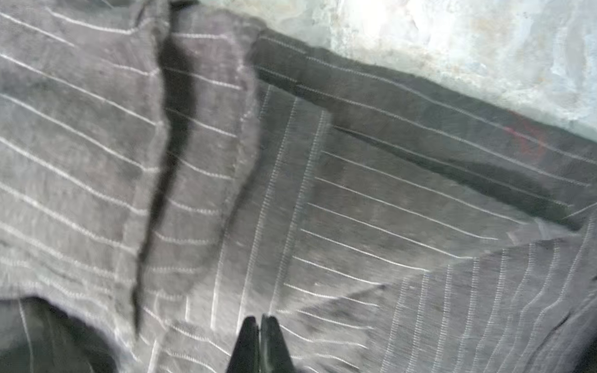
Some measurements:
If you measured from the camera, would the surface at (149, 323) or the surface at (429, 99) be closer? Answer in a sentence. It's the surface at (149, 323).
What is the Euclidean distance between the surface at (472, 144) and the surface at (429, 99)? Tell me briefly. Around 3.1 cm, point to point.
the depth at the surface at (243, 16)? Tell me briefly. Looks like 13.0 cm.
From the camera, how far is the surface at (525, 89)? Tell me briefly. Close to 17.4 cm.
